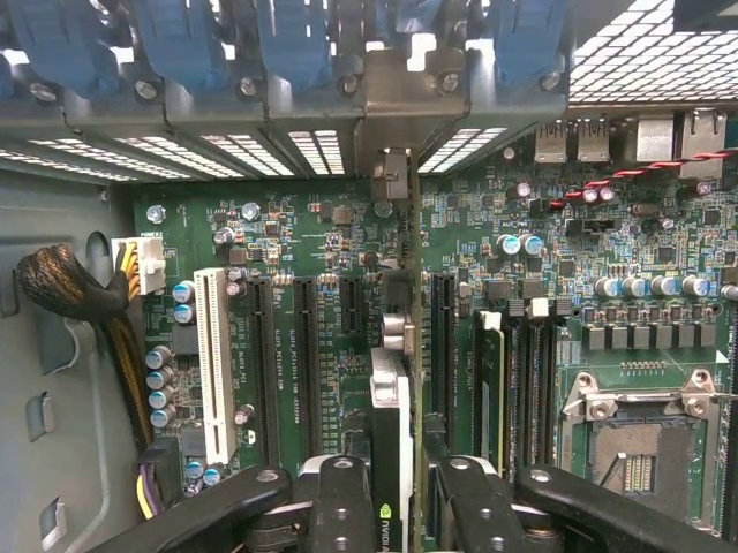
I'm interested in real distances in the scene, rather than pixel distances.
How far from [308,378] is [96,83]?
0.150 m

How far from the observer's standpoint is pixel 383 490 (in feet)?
0.414

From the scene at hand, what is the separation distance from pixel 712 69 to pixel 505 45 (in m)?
0.092

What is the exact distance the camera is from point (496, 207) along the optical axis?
0.665 ft

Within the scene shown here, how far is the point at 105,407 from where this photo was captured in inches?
7.34

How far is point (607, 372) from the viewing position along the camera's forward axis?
21.2 cm

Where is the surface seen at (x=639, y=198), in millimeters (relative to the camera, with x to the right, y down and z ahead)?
(123, -38, 203)

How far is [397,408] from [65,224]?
0.448 ft

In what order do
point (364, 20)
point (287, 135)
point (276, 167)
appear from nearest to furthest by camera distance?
point (364, 20), point (287, 135), point (276, 167)

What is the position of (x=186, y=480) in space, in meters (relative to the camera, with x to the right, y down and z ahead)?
(-0.084, 0.092, 0.207)

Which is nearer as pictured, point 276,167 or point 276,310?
point 276,167

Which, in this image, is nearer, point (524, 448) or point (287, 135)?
point (287, 135)

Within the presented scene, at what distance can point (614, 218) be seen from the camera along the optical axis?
203 mm

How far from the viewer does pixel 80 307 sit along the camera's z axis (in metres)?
0.139

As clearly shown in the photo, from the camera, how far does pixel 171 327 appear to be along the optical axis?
8.07 inches

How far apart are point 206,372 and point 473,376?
0.392 ft

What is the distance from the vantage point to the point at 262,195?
200 millimetres

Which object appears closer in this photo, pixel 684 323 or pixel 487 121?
pixel 487 121

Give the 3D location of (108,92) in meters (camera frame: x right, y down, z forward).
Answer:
(-0.051, -0.037, 0.088)

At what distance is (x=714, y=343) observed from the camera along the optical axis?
20.9cm

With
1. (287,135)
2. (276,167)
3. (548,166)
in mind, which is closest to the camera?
(287,135)

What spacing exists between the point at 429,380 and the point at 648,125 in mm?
138

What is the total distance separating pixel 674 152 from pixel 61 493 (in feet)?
0.862
